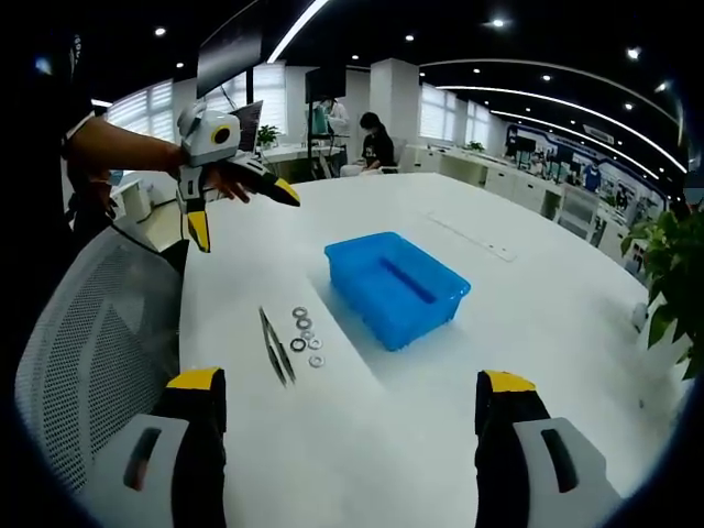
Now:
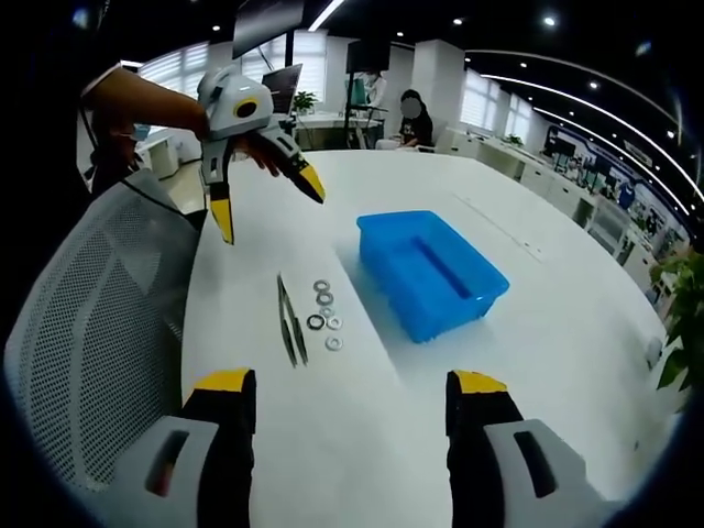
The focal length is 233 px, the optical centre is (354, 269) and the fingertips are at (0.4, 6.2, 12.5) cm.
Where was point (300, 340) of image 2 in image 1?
[286, 362]
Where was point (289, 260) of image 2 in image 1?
[268, 292]
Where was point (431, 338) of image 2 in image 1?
[405, 345]
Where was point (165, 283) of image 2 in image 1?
[155, 327]
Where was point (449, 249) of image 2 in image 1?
[413, 264]
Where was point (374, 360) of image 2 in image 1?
[354, 371]
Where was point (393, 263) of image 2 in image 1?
[362, 284]
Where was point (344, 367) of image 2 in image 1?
[328, 381]
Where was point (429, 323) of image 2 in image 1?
[400, 333]
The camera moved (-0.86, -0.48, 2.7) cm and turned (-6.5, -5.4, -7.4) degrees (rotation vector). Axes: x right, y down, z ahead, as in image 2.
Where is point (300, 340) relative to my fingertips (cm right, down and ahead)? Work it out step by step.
Same point in image 1: (286, 362)
Lens distortion: too large to triangulate
Depth by eye ≈ 21.0 cm
Right of the camera ≈ -5.1 cm
Down from the camera ≈ 6.8 cm
Offset = (right, down, depth) - fingertips = (-5.1, 6.8, 21.0) - (0.4, 6.2, 12.5) = (-5.5, 0.6, 8.5) cm
Between the fingers? no
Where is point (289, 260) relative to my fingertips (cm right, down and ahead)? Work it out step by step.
Same point in image 1: (268, 292)
Lens distortion: small
Without the rotation = (268, 292) rotated by (6.5, 5.4, 7.4) degrees = (292, 256)
Disparity in y = 256 - 260 = -4 px, too small to triangulate
Depth by eye ≈ 29.9 cm
Right of the camera ≈ -8.5 cm
Down from the camera ≈ -1.2 cm
Offset = (right, down, depth) - fingertips = (-8.5, -1.2, 29.9) - (0.4, 6.2, 12.5) = (-8.9, -7.4, 17.4) cm
Between the fingers? no
